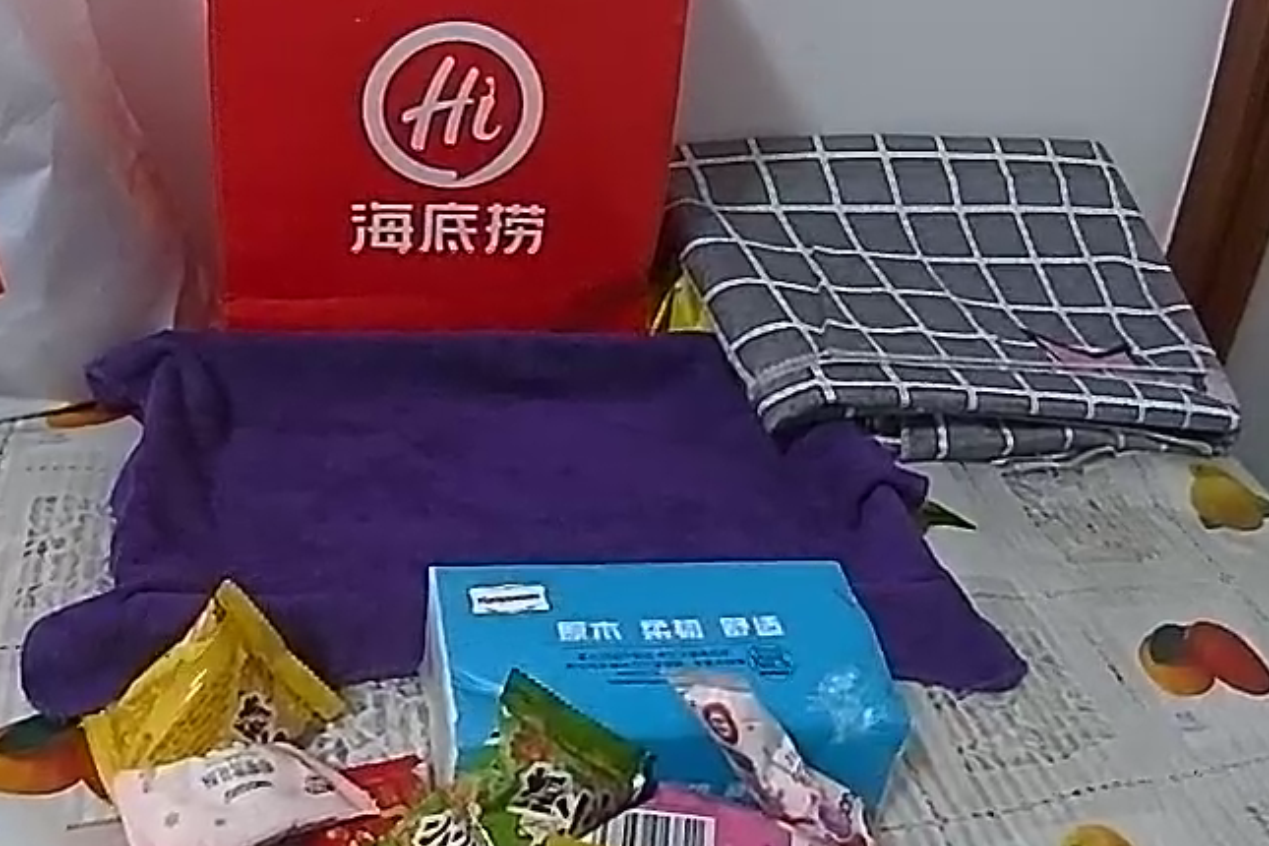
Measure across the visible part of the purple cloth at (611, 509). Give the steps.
Physical span ≈ 34.8 cm
Endpoints: (115, 523), (917, 501)
Apparent span = sqrt((917 - 115)^2 + (523 - 501)^2) = 802 px
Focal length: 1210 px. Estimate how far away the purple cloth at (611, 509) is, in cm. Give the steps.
Depth = focal length * physical span / apparent span = 1210 * 34.8 / 802 = 52.5 cm
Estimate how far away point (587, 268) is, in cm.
61.1
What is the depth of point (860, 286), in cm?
64.0
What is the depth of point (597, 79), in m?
0.549
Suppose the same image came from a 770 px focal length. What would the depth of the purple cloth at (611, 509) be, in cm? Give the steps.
Depth = focal length * physical span / apparent span = 770 * 34.8 / 802 = 33.4 cm
